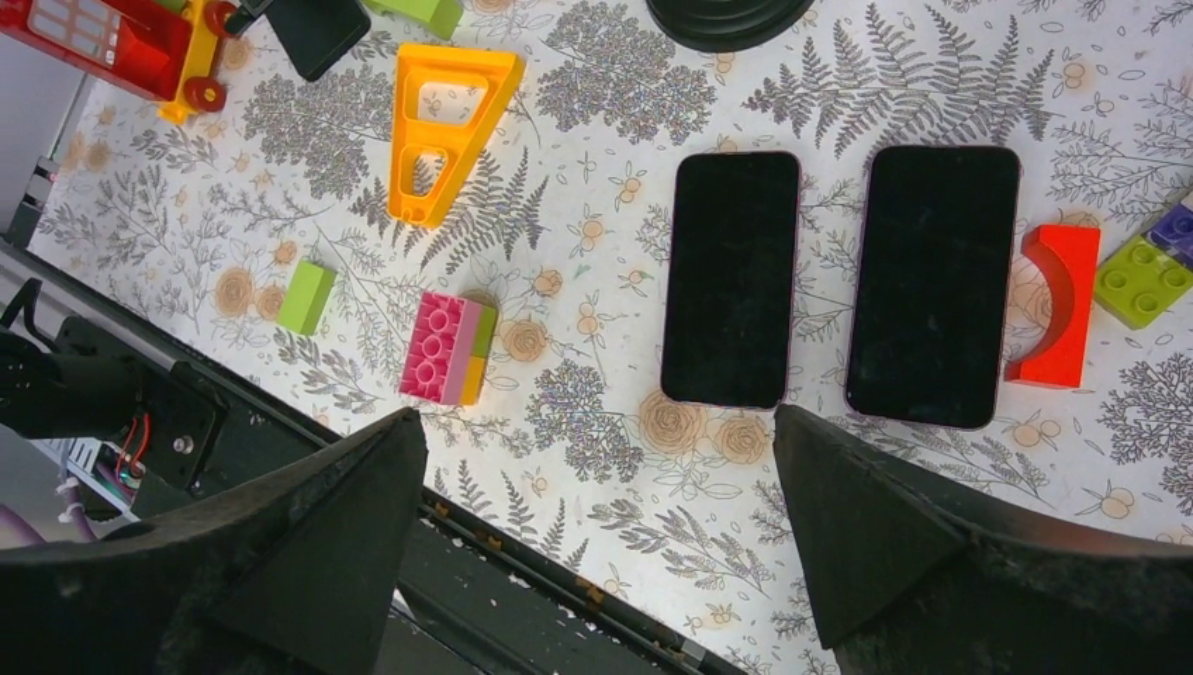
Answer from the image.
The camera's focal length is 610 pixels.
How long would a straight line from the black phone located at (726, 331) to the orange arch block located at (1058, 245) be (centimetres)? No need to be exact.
16 cm
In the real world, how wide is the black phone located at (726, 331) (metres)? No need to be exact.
0.07 m
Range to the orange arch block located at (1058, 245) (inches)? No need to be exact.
11 in
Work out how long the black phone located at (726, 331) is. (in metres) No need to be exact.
0.14 m
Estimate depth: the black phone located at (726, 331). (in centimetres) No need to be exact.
34 cm
